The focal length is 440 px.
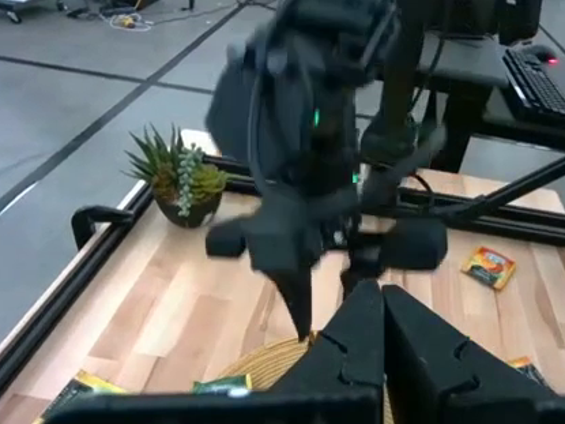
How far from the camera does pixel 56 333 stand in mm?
537

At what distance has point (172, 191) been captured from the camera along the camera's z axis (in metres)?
0.650

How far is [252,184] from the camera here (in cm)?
76.4

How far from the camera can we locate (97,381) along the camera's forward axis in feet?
1.596

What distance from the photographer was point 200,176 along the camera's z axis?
66.6 centimetres

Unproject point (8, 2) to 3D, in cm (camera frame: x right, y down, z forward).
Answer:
(-213.3, -165.1, 384.8)

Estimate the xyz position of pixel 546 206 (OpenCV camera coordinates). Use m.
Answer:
(0.491, -0.011, 0.759)

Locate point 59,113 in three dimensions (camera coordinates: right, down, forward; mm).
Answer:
(-1281, -567, 2776)

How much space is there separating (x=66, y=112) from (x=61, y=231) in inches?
43.23

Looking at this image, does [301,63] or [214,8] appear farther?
[214,8]

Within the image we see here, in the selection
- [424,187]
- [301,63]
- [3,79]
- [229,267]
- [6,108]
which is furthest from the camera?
[3,79]

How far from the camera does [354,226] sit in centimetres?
33.4

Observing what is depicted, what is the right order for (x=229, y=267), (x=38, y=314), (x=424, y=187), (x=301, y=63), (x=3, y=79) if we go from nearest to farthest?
(x=301, y=63) → (x=38, y=314) → (x=229, y=267) → (x=424, y=187) → (x=3, y=79)

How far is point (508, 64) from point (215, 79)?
249.8cm

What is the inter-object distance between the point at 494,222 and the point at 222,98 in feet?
1.979

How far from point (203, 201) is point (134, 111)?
94.46 inches

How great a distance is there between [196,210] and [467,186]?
0.499 metres

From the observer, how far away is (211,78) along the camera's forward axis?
3.306m

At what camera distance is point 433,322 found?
0.257 ft

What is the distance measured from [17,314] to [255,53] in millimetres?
1712

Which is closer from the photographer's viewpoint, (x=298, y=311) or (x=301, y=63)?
(x=301, y=63)

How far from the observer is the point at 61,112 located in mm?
2793

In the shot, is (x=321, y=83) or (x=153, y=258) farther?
(x=153, y=258)
